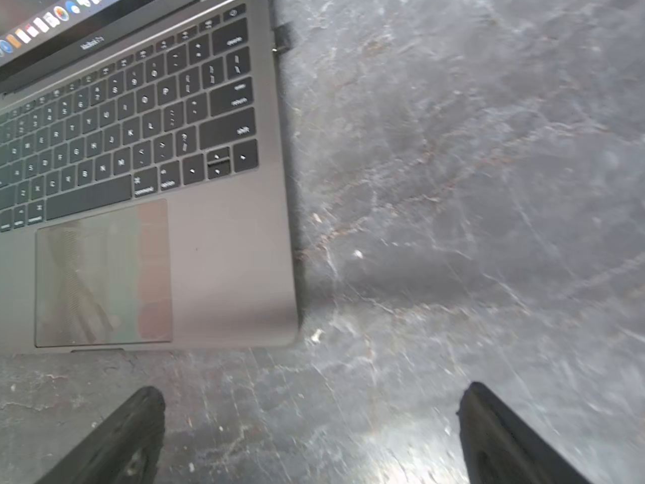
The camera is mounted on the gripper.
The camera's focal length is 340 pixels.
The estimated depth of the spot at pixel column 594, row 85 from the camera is 0.149 metres.
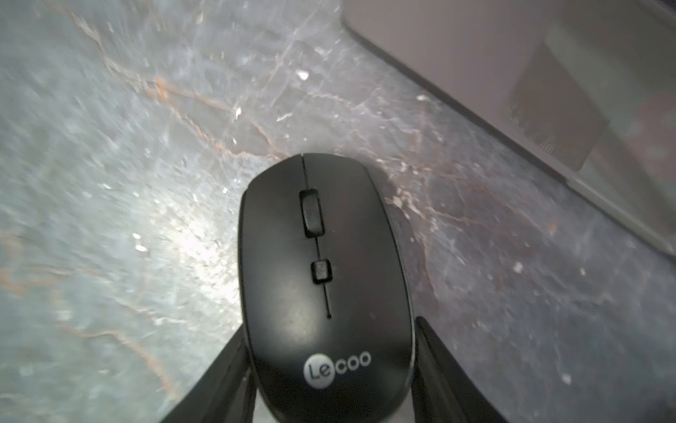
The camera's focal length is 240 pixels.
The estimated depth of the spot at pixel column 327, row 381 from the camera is 0.072 metres.
